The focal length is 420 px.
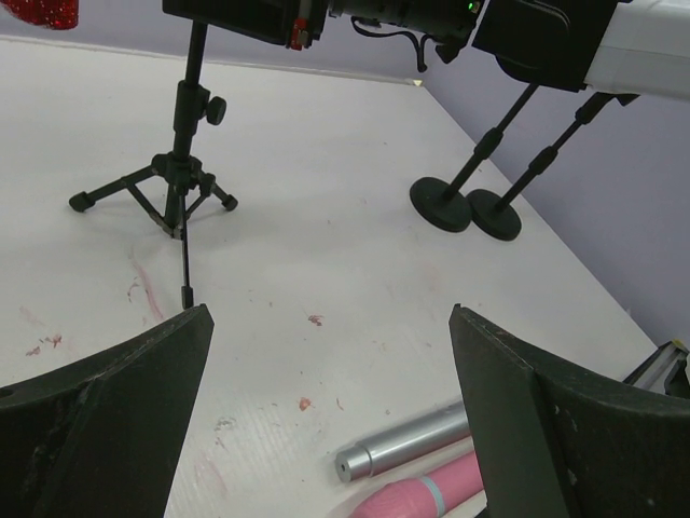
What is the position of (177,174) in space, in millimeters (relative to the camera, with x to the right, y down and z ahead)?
(-151, -80, 374)

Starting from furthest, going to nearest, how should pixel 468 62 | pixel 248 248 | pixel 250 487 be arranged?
pixel 468 62, pixel 248 248, pixel 250 487

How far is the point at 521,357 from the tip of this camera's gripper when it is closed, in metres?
0.070

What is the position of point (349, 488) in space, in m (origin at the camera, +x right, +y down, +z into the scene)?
(0.002, 0.190, 0.355)

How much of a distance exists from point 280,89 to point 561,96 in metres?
0.519

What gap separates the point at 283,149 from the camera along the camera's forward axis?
60.5cm

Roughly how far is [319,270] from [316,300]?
0.043 m

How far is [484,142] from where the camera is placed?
591 mm

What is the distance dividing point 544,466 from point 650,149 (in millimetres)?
806

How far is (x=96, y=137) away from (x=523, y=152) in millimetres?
754

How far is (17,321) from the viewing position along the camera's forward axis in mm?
328

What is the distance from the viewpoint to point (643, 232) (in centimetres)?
72.7

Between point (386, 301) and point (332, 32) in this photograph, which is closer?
point (386, 301)

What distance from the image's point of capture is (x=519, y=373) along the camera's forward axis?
0.091 meters

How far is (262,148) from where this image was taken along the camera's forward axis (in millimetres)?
587

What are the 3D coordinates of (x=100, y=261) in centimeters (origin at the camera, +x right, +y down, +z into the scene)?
(-22.8, -0.2, 38.7)

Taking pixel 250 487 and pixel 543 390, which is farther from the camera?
pixel 250 487

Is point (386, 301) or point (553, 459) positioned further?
point (386, 301)

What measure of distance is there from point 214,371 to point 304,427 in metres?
0.094

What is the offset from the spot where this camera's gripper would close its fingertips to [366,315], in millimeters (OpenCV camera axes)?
(27, 40, 331)

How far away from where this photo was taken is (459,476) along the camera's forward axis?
1.203 ft

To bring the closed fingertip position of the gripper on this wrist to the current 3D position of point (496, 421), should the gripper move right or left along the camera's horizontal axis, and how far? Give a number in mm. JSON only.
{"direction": "right", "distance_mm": 43}

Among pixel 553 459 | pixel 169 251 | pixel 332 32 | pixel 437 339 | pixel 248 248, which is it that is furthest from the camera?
pixel 332 32

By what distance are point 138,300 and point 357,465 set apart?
0.240m

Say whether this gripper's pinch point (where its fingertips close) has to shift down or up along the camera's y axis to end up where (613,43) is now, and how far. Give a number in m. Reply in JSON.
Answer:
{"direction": "up", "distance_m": 0.154}

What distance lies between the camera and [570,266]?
2.445 ft

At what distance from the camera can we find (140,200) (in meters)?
0.404
